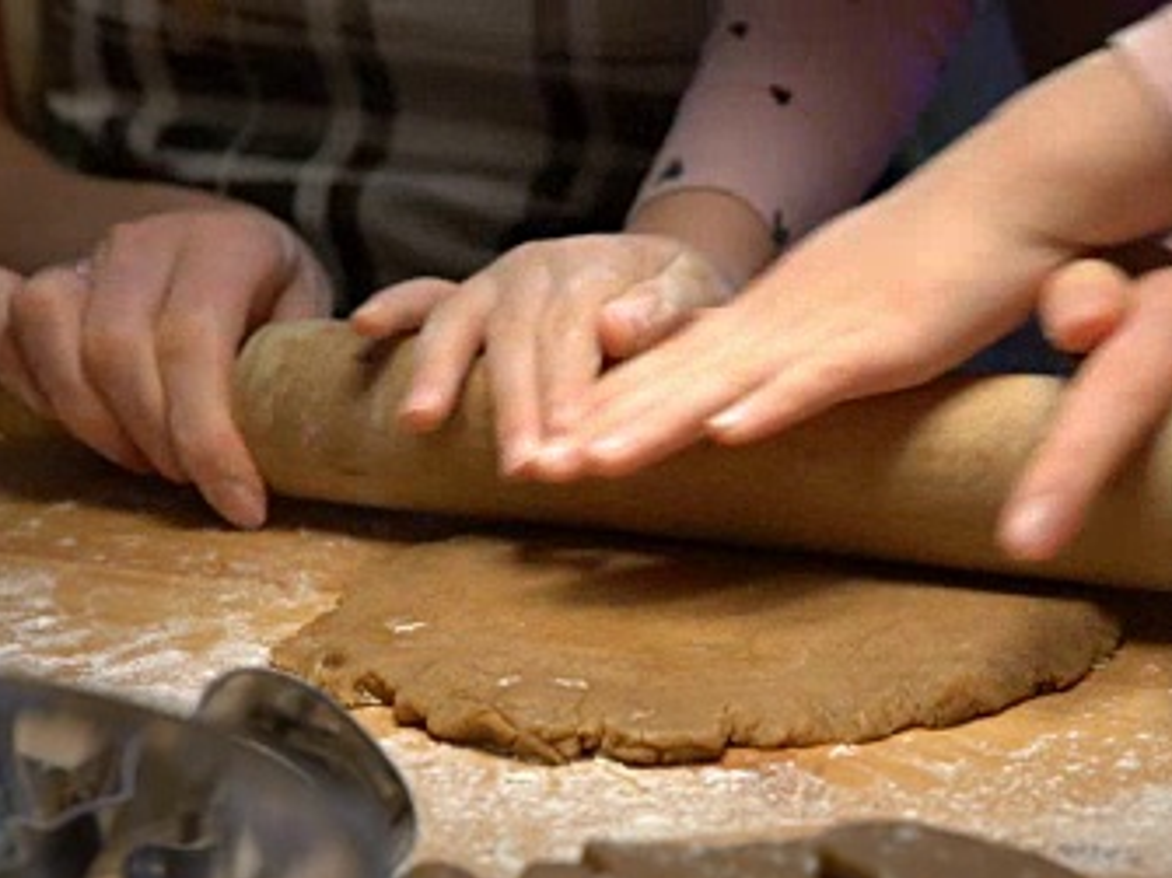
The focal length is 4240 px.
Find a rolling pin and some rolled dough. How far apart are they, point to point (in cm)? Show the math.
Rolling pin: pixel (883, 477), depth ≈ 111.9 cm
Rolled dough: pixel (680, 652), depth ≈ 107.4 cm
Difference across the image ≈ 6.9 cm
Depth difference = 111.9 - 107.4 = 4.5 cm
Total distance = sqrt(difference across the image^2 + depth difference^2) = sqrt(6.9^2 + 4.5^2) = 8.2 cm
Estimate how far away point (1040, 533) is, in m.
1.075
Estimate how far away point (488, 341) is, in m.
1.181
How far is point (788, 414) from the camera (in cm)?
111.1
